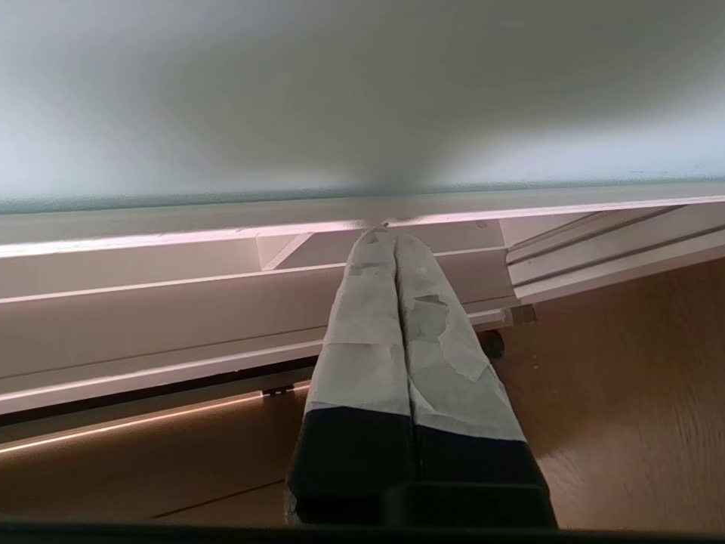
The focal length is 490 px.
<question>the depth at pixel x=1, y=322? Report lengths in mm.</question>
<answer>558</answer>
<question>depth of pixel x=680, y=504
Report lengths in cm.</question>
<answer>73.6</answer>
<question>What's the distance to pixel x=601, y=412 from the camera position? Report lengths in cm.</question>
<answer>83.9</answer>
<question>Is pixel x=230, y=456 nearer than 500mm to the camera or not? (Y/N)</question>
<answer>N</answer>
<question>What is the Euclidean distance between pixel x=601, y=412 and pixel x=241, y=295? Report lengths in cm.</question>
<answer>63.2</answer>
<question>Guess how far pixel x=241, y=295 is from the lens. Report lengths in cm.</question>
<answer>69.0</answer>
